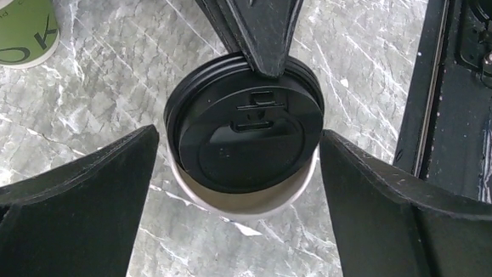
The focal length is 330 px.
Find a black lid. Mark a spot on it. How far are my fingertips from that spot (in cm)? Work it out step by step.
Where the fingertips would meet: at (237, 136), depth ≈ 14.9 cm
Black lid: at (245, 129), depth ≈ 15.8 cm
Forward = object depth - fingertip depth = 15.8 - 14.9 = 0.9 cm
Right of the fingertips ≈ 0.3 cm
Down from the fingertips ≈ -0.2 cm
Total distance = √(forward² + right² + down²) = √(0.9² + 0.3² + (-0.2)²) = 1.0 cm
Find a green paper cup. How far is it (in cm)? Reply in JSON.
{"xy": [18, 23], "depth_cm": 22.9}
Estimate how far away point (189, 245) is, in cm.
26.8
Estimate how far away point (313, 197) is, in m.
0.303
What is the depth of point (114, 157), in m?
0.106
